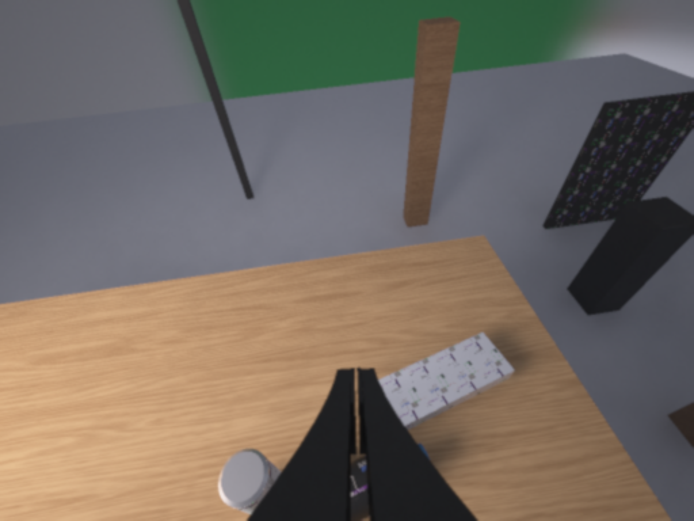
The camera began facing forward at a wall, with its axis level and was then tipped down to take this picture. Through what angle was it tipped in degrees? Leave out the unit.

46

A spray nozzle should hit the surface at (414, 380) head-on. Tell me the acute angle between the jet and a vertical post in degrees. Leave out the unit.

0

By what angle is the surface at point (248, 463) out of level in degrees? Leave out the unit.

0

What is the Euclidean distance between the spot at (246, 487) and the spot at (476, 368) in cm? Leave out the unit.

36.0

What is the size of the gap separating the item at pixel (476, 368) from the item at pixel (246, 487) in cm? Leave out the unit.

14.3

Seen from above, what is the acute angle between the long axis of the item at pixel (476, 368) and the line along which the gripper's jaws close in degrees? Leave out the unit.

23

